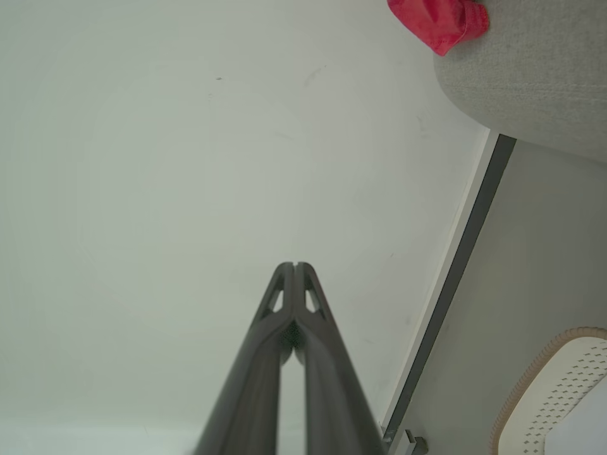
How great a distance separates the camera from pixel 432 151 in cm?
64.5

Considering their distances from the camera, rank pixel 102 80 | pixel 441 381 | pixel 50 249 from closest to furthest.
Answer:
1. pixel 102 80
2. pixel 50 249
3. pixel 441 381

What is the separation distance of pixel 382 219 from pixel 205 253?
1.335 ft

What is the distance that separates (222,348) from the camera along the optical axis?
823 millimetres

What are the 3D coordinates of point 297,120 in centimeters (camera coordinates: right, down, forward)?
(-1.2, -20.1, 59.7)

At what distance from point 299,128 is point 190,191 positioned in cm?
25.3

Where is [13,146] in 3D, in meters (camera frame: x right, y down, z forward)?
(-0.549, -0.154, 0.567)

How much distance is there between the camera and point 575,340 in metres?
0.35

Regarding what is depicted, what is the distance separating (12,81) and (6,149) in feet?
0.42

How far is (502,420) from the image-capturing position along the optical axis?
1.397 ft

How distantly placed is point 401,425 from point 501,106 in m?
1.08

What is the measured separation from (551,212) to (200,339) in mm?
834

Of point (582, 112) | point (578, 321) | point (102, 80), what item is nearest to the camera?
point (582, 112)

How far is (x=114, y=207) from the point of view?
63.7cm

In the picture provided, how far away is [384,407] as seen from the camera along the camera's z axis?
0.99 meters

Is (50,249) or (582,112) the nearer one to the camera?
(582,112)

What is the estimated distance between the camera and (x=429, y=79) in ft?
1.93

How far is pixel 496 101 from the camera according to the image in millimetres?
274

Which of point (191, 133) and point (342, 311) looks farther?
point (342, 311)

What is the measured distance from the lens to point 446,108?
0.61 metres

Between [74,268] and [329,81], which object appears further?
[74,268]

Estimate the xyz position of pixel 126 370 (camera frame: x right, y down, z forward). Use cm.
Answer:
(-50.3, 40.3, 82.8)

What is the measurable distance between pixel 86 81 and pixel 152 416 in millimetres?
940
